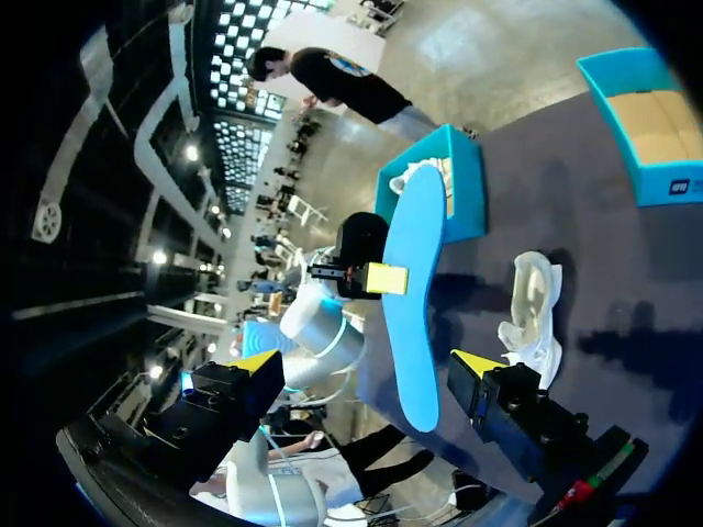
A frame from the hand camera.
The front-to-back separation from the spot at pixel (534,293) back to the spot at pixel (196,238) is 567 cm.
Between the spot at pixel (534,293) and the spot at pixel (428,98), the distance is 281 cm.
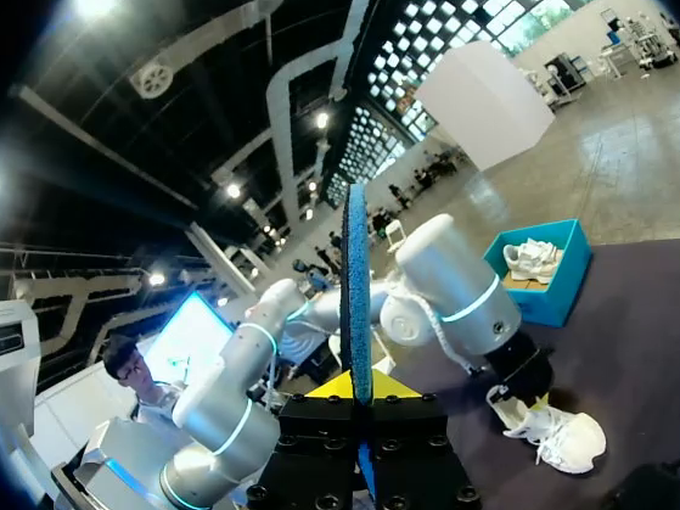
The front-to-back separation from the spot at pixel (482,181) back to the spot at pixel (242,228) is 312 cm.
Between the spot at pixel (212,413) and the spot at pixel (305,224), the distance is 788 cm.
